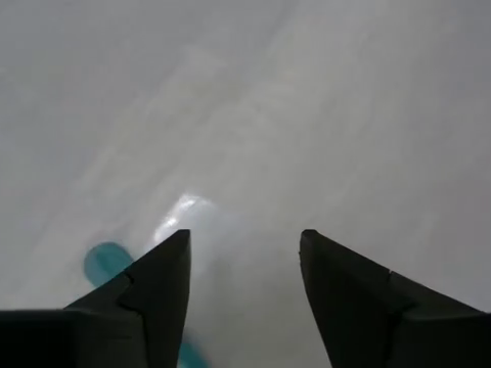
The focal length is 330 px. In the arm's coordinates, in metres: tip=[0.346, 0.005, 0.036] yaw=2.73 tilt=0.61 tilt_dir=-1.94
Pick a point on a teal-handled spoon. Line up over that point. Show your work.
Teal-handled spoon: pixel (105, 262)
Going straight down, the gripper lands at: (240, 253)
Gap right in the image ≈ -0.060 m
Gap up in the image ≈ -0.004 m
Image right, in the arm's axes = (cos(yaw), sin(yaw)) = (cos(2.73), sin(2.73)) = (-0.916, 0.400)
Image up, in the arm's axes = (-sin(yaw), cos(yaw)) = (-0.400, -0.916)
Move = gap right · image right + gap up · image up = -0.060 · (-0.916, 0.400) + (-0.004) · (-0.400, -0.916) = (0.057, -0.020) m
Goal = tip + move = (0.346, 0.005) + (0.057, -0.020) = (0.403, -0.015) m
Length of the move = √(0.057² + (-0.020)²) = 0.060 m
Lined up before moving (within 0.02 m)? 0.060 ≥ 0.02, so no
